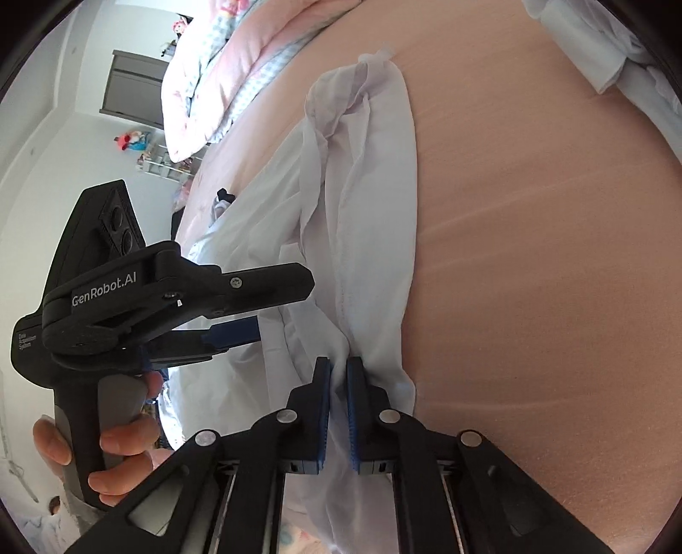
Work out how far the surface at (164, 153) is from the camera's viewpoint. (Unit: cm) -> The camera is 197.8 cm from the surface at (164, 153).
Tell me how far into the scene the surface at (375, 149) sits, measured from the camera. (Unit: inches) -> Maybe 5.2 in.
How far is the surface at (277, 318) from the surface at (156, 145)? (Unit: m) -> About 3.028 m, straight-line.
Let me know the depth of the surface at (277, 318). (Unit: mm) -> That's 169 mm.
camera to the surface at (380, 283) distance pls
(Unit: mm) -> Somewhere near 118 mm.
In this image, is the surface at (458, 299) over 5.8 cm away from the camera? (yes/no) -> Yes.
